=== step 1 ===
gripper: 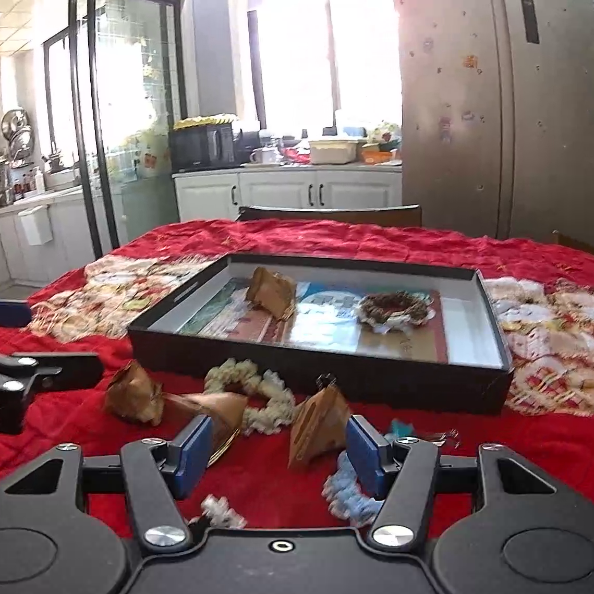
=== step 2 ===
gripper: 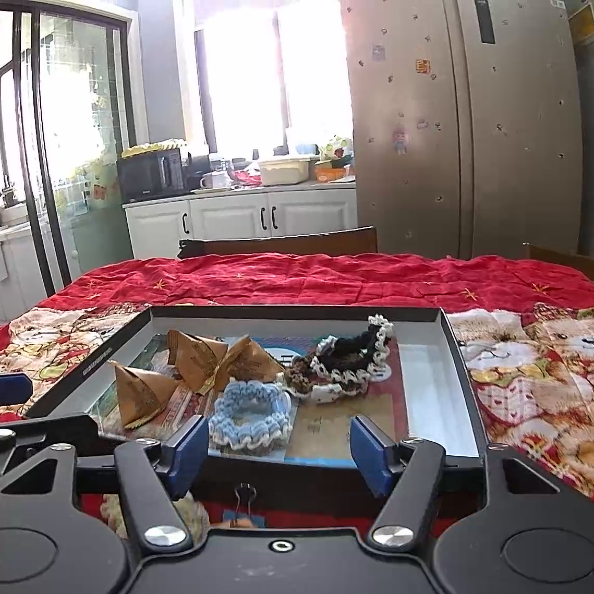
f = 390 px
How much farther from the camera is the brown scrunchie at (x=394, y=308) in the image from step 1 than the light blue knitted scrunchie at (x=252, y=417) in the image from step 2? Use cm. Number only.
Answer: 11.6
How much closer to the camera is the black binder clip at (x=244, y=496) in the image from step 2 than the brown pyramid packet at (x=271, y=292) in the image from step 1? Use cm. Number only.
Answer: 19.5
